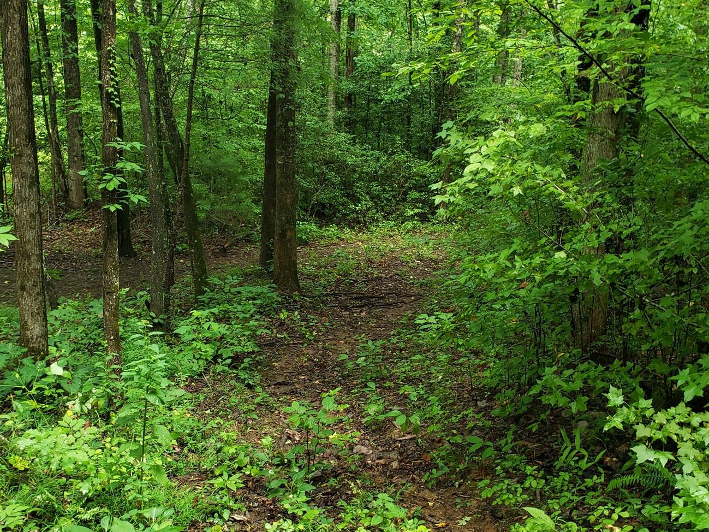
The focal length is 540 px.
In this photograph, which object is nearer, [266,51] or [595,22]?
[595,22]

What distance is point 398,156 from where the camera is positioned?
21.2m

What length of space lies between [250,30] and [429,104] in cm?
1433

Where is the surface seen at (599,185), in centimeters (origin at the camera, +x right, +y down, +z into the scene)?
(214, -69, 471)

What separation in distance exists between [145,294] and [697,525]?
9513 mm

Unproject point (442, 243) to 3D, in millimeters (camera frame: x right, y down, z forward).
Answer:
(2569, -609, 15729)

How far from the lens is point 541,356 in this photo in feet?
18.5

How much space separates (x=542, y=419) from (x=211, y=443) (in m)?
3.39

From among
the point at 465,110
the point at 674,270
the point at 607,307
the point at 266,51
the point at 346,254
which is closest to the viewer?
the point at 674,270

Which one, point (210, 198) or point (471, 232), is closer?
point (471, 232)

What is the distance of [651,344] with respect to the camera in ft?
13.9

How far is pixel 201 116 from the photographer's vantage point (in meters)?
14.1

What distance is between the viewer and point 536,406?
5625 mm

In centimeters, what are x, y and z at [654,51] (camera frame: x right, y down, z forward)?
(205, -146, 372)

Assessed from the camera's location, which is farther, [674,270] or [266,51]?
[266,51]

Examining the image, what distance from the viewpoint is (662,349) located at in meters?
4.48

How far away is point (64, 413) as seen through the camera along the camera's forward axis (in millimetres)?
5375

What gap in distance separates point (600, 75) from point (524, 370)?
308 cm

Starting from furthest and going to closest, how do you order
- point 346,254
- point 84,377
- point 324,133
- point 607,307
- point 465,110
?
point 324,133
point 346,254
point 465,110
point 84,377
point 607,307

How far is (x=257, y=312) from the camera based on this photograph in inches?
401

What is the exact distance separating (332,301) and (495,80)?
1091 cm

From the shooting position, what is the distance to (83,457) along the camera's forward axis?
4.17 m

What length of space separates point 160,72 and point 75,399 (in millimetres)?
5802
